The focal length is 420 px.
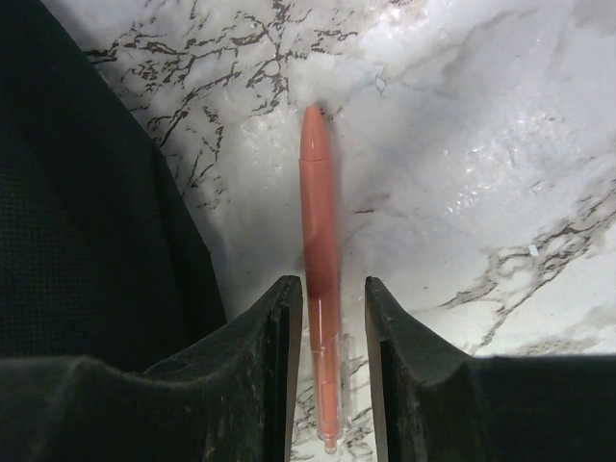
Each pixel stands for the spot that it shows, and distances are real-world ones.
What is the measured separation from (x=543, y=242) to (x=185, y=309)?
12.4cm

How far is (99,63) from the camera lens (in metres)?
0.145

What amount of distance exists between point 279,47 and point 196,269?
7.6 cm

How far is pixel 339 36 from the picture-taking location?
0.130m

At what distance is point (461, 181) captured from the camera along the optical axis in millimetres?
139

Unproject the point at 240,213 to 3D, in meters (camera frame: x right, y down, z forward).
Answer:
(-0.025, -0.007, 0.157)

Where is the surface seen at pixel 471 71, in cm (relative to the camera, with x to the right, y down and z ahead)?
(5.1, -5.0, 12.6)

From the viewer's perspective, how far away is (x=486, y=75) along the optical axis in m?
0.126

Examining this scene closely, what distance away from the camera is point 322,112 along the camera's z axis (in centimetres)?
13.8

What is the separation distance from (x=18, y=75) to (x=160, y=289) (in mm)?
60

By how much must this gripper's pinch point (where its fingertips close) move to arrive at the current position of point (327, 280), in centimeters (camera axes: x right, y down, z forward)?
(-0.1, -0.2, 0.5)

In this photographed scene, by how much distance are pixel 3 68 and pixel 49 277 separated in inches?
1.82

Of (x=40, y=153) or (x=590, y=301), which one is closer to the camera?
(x=40, y=153)

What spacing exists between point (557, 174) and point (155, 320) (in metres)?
0.133

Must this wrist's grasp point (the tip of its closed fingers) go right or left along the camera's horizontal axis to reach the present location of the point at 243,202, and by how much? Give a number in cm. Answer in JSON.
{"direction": "left", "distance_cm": 3.2}

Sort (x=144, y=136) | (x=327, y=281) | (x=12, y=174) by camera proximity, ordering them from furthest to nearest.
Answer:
1. (x=327, y=281)
2. (x=144, y=136)
3. (x=12, y=174)

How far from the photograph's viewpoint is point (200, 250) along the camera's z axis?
14.2cm

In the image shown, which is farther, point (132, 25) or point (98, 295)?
point (132, 25)

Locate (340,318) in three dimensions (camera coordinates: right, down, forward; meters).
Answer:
(0.013, 0.035, 0.166)

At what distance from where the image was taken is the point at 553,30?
0.388 ft

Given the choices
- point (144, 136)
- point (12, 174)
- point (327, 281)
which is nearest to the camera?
point (12, 174)

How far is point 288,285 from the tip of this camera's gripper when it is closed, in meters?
0.020

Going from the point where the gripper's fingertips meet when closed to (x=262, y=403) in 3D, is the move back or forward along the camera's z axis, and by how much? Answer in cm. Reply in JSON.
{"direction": "back", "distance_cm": 6.5}

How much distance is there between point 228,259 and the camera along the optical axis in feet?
0.540

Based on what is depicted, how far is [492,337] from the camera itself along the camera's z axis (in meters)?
0.159

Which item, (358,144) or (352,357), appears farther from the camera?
(352,357)

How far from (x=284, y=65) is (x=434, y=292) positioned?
0.097m
